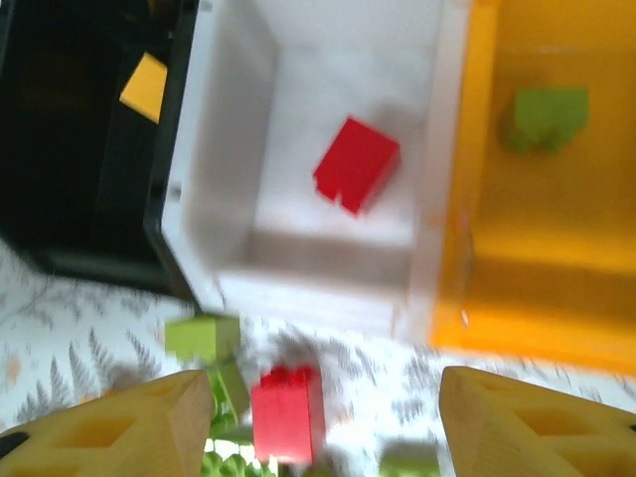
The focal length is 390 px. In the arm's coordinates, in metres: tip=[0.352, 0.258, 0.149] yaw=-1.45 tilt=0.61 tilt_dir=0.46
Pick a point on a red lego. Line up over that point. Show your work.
Red lego: at (361, 161)
Where the gripper would land: (372, 336)
Error right in the picture ≈ -0.001 m
Error up in the picture ≈ 0.089 m
Picture right, in the arm's axes = (cos(yaw), sin(yaw)) = (cos(-1.45), sin(-1.45)) = (0.121, -0.993)
Picture up, in the arm's axes = (-sin(yaw), cos(yaw)) = (0.993, 0.121)
Move = error right · picture right + error up · picture up = -0.001 · (0.121, -0.993) + 0.089 · (0.993, 0.121) = (0.088, 0.012) m
New position = tip + move = (0.352, 0.258) + (0.088, 0.012) = (0.440, 0.270) m
Length of the move = √(0.088² + 0.012²) = 0.089 m
Lined up before moving (within 0.02 m)? 0.089 ≥ 0.02, so no
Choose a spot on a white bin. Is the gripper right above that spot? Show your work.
White bin: at (281, 69)
Where the gripper would land: (372, 336)
Error right in the picture ≈ -0.054 m
Error up in the picture ≈ 0.165 m
Picture right, in the arm's axes = (cos(yaw), sin(yaw)) = (cos(-1.45), sin(-1.45)) = (0.121, -0.993)
Picture up, in the arm's axes = (-sin(yaw), cos(yaw)) = (0.993, 0.121)
Move = error right · picture right + error up · picture up = -0.054 · (0.121, -0.993) + 0.165 · (0.993, 0.121) = (0.157, 0.074) m
New position = tip + move = (0.352, 0.258) + (0.157, 0.074) = (0.509, 0.332) m
Length of the move = √(0.157² + 0.074²) = 0.174 m
Lined up (within 0.02 m)? 0.174 ≥ 0.02, so no
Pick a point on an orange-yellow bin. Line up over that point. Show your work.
Orange-yellow bin: at (540, 268)
Where the gripper would land: (372, 336)
Error right in the picture ≈ 0.087 m
Error up in the picture ≈ 0.032 m
Picture right, in the arm's axes = (cos(yaw), sin(yaw)) = (cos(-1.45), sin(-1.45)) = (0.121, -0.993)
Picture up, in the arm's axes = (-sin(yaw), cos(yaw)) = (0.993, 0.121)
Move = error right · picture right + error up · picture up = 0.087 · (0.121, -0.993) + 0.032 · (0.993, 0.121) = (0.042, -0.083) m
New position = tip + move = (0.352, 0.258) + (0.042, -0.083) = (0.394, 0.175) m
Length of the move = √(0.042² + (-0.083)²) = 0.093 m
Lined up before moving (within 0.02 m)? 0.093 ≥ 0.02, so no
